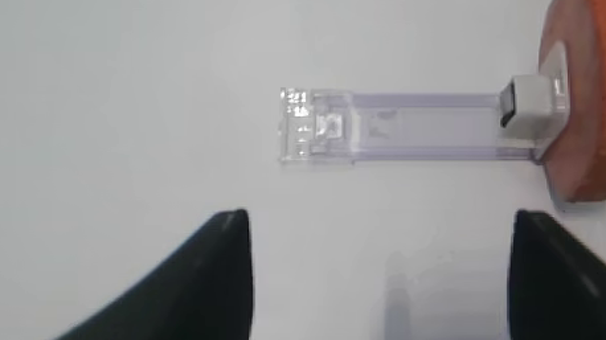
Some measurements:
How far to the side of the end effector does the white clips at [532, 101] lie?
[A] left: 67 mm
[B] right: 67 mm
[B] right: 67 mm
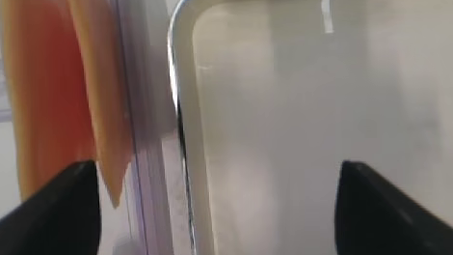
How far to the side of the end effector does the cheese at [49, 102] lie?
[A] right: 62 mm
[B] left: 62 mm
[B] left: 62 mm
